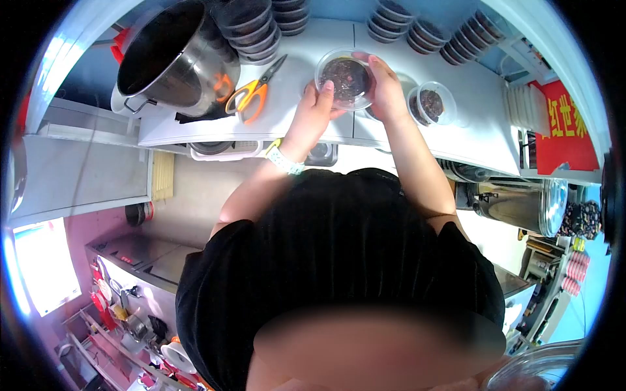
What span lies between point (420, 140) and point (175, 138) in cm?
63.5

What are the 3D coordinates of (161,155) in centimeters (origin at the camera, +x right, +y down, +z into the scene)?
(-113.9, -31.8, 118.0)

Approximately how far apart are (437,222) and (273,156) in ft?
0.990

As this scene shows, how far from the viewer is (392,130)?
0.311 m

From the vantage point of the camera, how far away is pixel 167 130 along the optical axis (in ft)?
1.554

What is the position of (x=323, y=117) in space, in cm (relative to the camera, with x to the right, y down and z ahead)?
(1.8, -12.5, 29.4)

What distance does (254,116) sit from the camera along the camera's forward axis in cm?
45.2

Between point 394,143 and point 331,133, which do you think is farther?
point 331,133

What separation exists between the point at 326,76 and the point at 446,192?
0.303m

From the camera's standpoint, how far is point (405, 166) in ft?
1.072

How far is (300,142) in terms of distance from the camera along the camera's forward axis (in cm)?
30.7

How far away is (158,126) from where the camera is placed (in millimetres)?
464

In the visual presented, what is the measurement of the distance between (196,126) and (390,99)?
0.498m

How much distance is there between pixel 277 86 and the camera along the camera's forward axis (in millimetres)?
445

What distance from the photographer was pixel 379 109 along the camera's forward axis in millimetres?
303

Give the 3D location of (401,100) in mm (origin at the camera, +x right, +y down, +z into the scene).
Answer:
(146, -158, 275)

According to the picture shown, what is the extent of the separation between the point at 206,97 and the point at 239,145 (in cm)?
45.5

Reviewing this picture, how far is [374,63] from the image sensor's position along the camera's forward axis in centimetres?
26.3

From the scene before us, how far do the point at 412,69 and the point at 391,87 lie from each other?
0.274 metres
